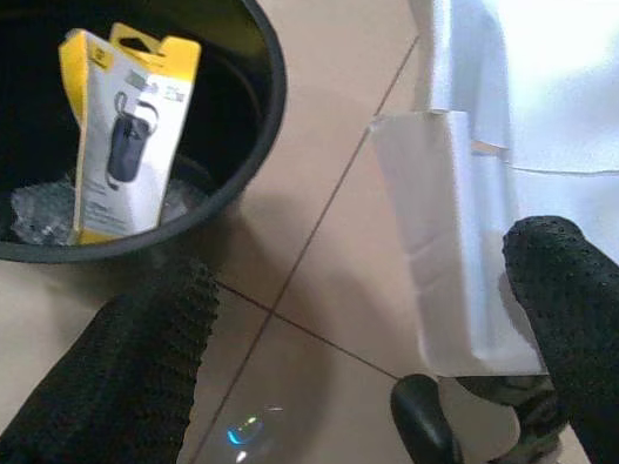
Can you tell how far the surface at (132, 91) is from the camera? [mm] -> 384
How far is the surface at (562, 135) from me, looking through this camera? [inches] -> 5.3
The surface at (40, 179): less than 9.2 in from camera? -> no
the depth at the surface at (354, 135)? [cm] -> 64.6
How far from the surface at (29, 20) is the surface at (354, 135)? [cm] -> 38.9
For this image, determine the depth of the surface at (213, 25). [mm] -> 379
